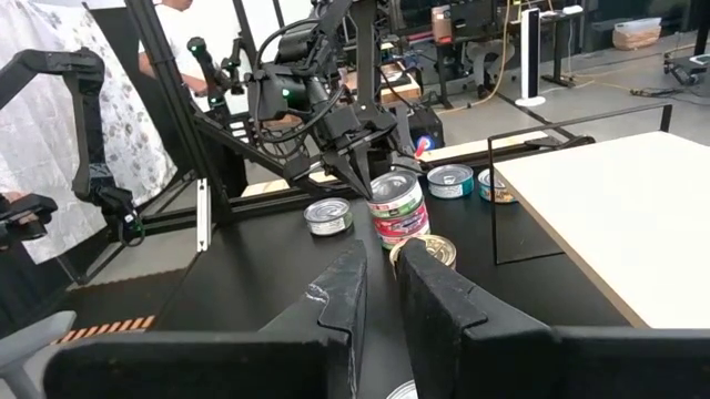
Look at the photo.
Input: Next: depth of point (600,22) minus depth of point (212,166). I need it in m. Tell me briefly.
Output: My estimate is 2.54 m.
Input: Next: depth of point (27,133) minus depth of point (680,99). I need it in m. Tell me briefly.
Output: My estimate is -0.59 m.
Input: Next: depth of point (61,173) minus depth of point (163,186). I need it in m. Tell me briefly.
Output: My estimate is -0.71 m.
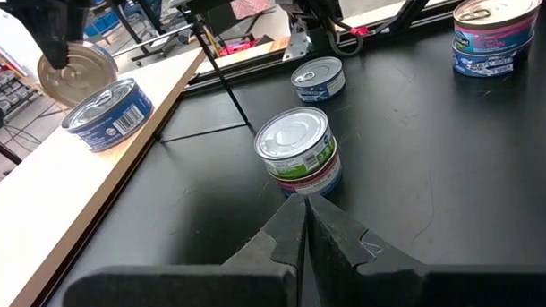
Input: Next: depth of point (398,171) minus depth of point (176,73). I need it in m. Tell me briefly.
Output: My estimate is -0.06 m.
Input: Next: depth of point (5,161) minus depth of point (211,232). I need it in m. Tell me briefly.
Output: My estimate is 2.65 m.
